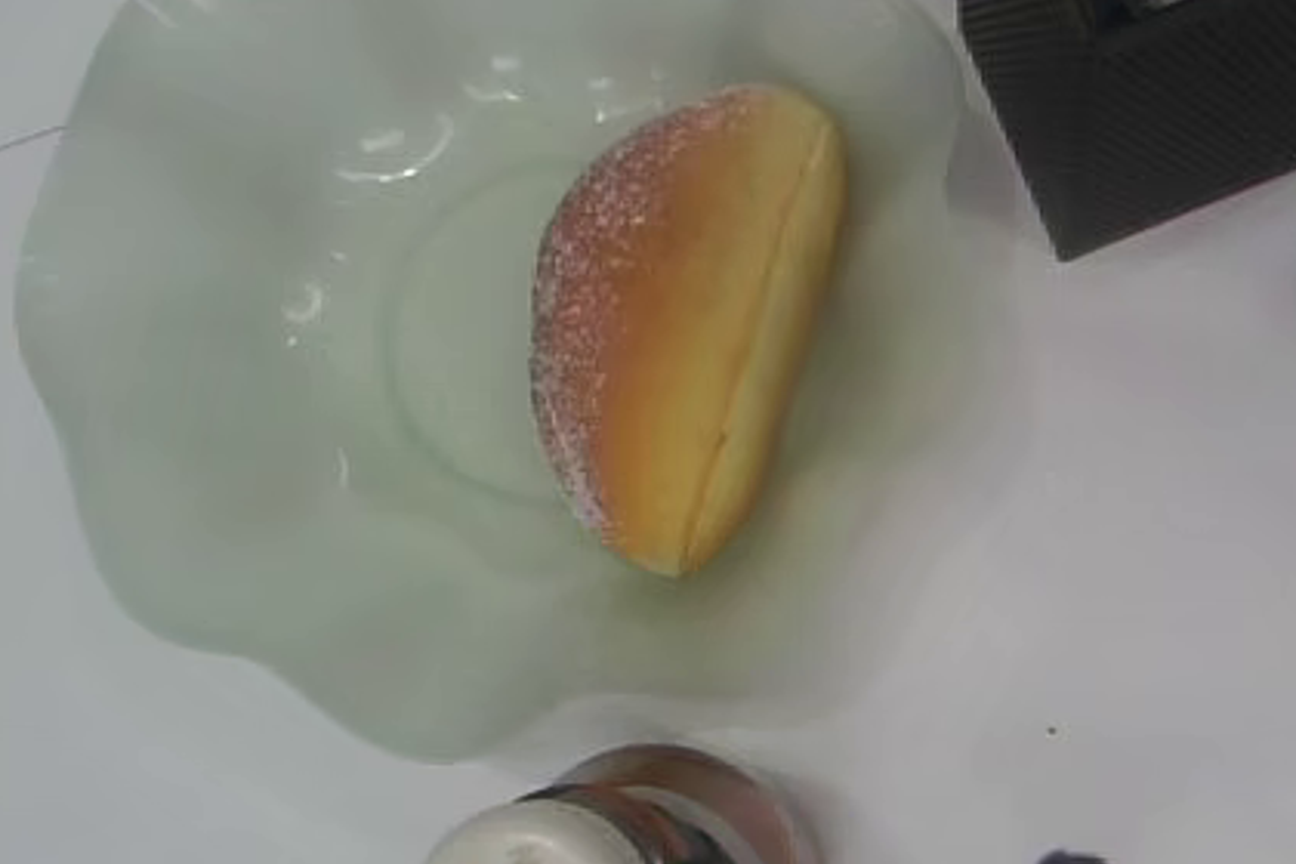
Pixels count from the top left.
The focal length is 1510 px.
Prompt: Planning a pinch grasp: is the bread narrower than the 80 mm finger gap? Format: JSON
Response: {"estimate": true}

Prompt: Measure longest side of the bread. Answer in mm. A rough figure will do. Format: JSON
Response: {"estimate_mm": 107}

